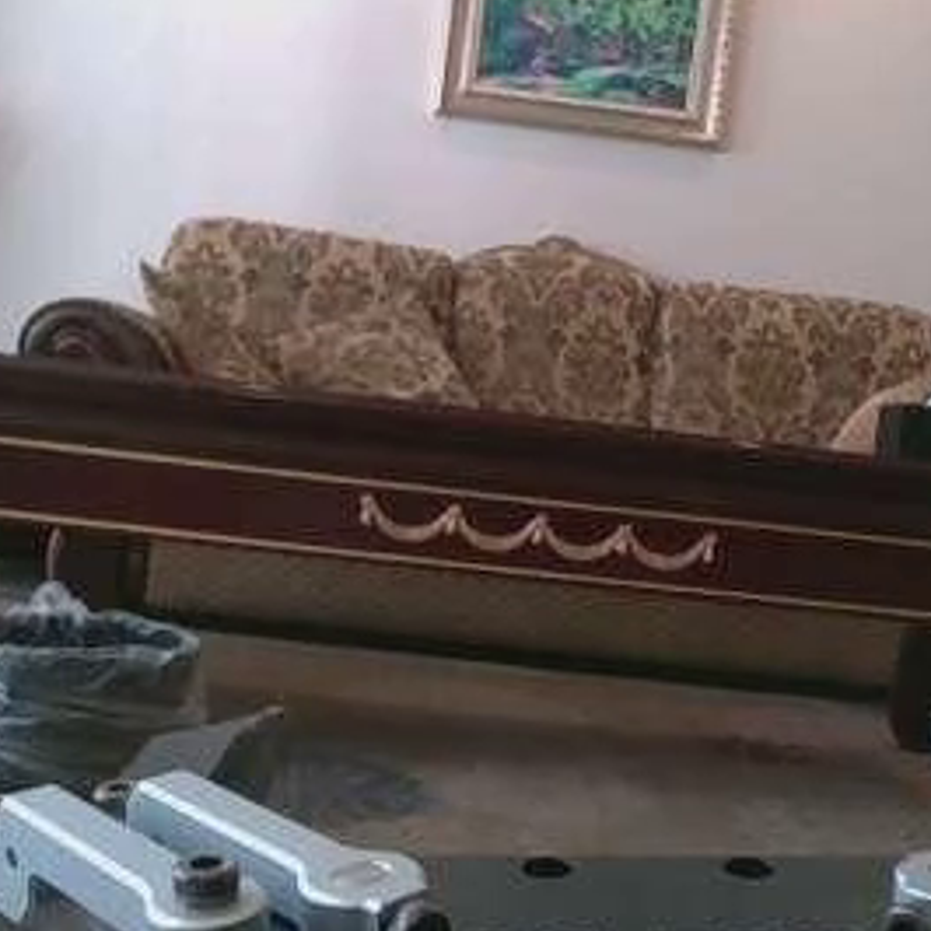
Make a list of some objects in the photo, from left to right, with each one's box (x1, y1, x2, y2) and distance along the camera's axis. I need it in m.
- beige floral cushion: [144, 217, 455, 388], 3.471 m
- beige floral cushion: [276, 312, 476, 406], 3.312 m
- beige floral cushion: [452, 238, 658, 427], 3.534 m

